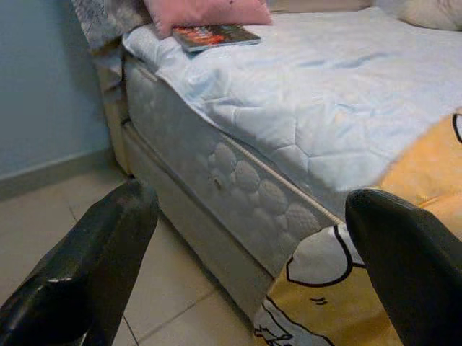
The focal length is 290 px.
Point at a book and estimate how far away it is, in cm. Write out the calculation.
Position in the image: (216, 36)
Opposite edges: (177, 40), (259, 37)
Size in pixels = √((259 - 177)² + (40 - 37)²) = 82 px
True size ≈ 22.3 cm
Depth = focal length × true size / size in pixels = 290 × 22.3 / 82 = 78.9 cm
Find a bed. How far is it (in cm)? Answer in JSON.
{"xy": [303, 122], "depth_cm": 49.3}
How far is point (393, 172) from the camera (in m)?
0.388
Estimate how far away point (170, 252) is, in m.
0.940
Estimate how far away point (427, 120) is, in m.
0.480
